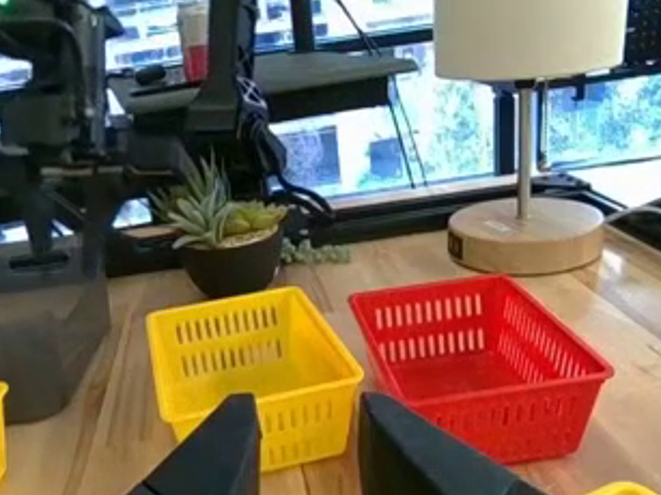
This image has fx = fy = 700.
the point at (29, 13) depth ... 47.4 cm.
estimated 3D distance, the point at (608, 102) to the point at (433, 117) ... 93.1 cm.
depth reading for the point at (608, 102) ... 348.4 cm.
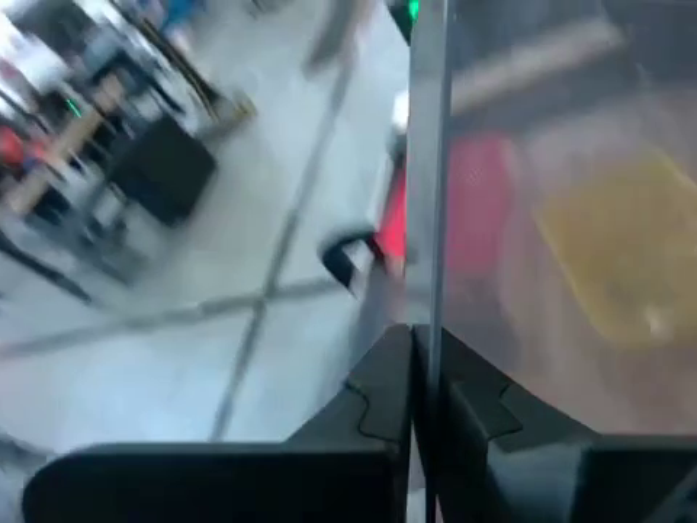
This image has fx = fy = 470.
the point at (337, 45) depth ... 362.1 cm.
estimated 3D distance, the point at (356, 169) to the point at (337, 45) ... 161.5 cm.
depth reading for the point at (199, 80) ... 396.4 cm.
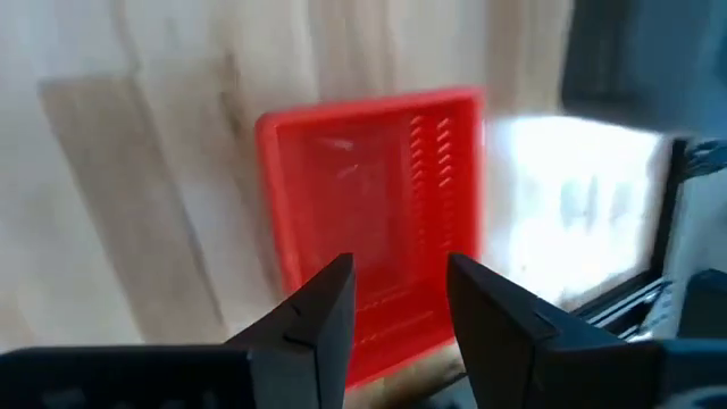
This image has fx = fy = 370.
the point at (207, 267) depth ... 21.9 cm.
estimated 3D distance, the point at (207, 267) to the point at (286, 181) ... 7.0 cm.
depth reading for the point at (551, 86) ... 30.9 cm.
